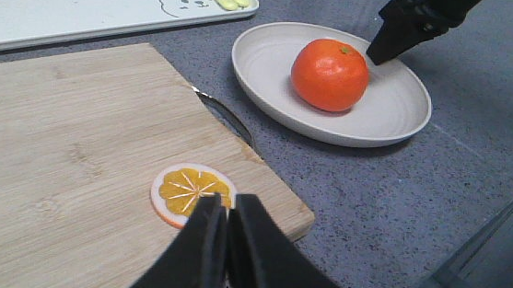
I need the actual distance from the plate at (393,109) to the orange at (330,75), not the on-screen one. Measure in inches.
I get 3.9 in.
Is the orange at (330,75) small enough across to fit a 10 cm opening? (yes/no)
Yes.
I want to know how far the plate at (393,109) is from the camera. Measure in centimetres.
The camera is 46.0 cm from the plate at (393,109).
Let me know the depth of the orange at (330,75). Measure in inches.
Somewhere near 15.9 in.
